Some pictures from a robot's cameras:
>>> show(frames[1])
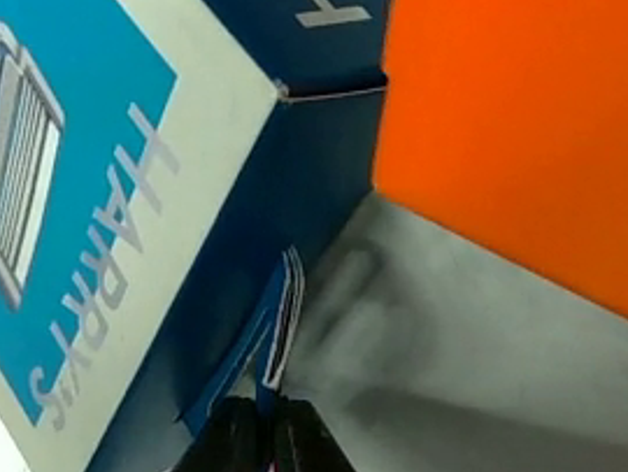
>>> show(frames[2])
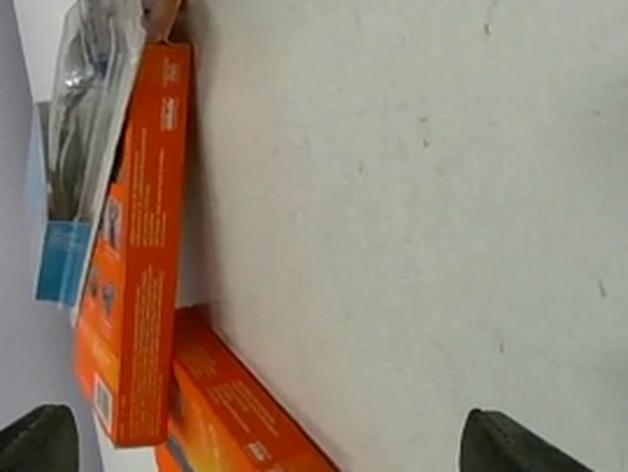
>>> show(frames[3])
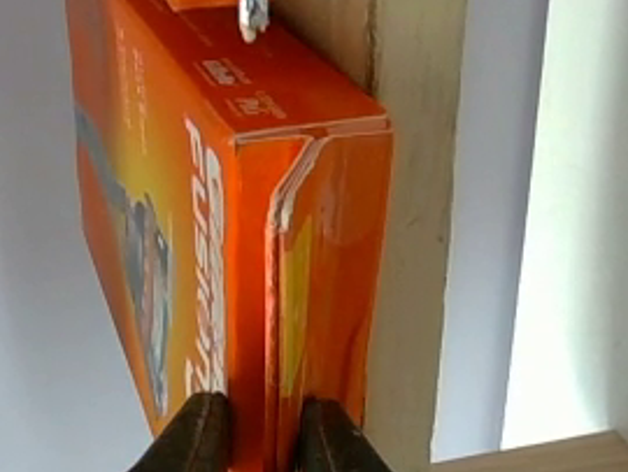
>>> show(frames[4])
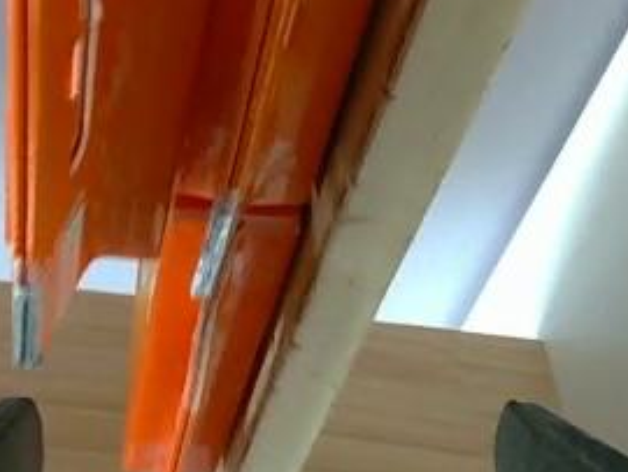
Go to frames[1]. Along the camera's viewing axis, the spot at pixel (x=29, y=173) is 15 cm out.
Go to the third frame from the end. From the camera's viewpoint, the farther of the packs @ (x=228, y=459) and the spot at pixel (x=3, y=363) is the spot at pixel (x=3, y=363).
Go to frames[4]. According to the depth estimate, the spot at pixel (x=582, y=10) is 48 cm from the camera.
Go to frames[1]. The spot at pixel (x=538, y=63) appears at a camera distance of 9 cm.
